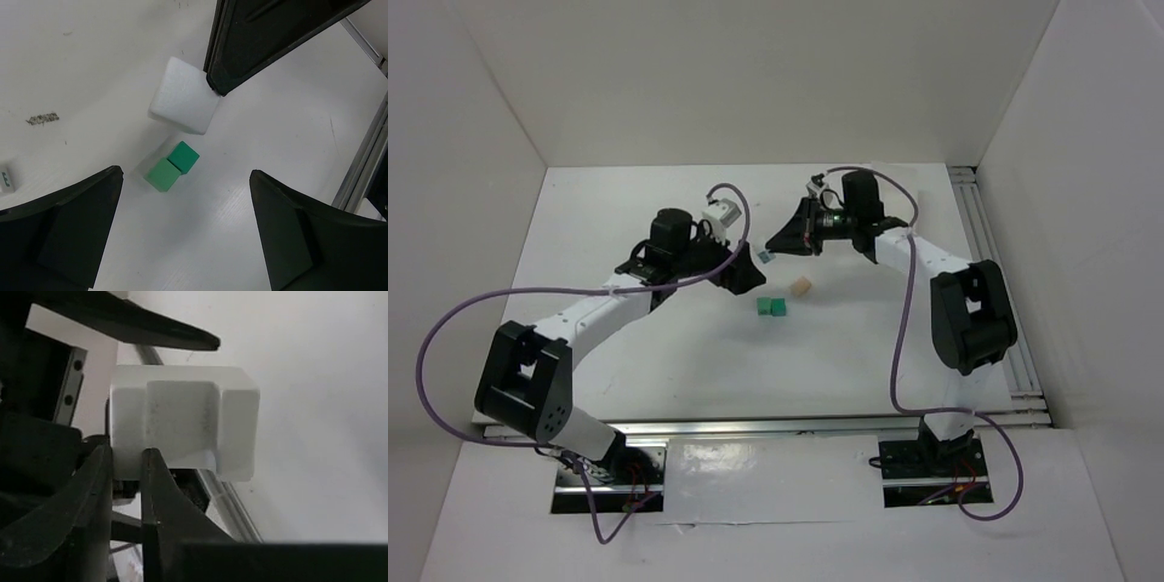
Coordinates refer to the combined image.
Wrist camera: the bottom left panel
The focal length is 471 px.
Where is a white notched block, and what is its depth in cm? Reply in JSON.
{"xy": [184, 421], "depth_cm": 14.5}
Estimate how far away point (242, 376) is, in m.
0.152
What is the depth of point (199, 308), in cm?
53.9
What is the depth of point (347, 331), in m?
0.317
